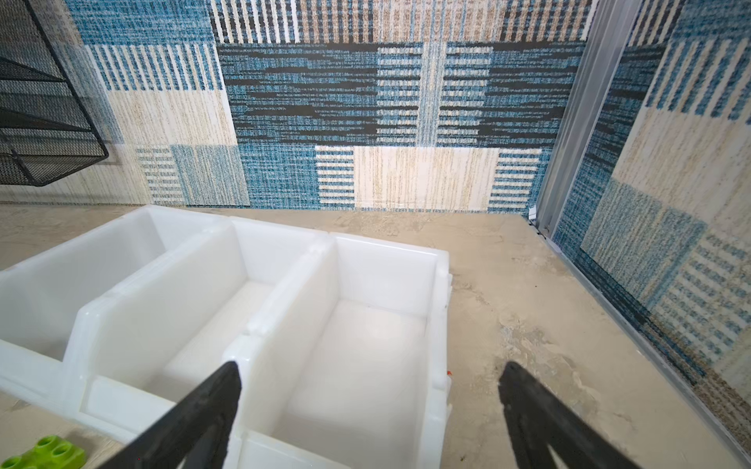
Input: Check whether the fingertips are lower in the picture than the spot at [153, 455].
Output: no
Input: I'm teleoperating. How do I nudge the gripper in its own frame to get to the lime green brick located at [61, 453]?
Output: left: 20.2 centimetres, down: 11.2 centimetres and forward: 3.3 centimetres
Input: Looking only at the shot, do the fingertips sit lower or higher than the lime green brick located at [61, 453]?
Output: higher
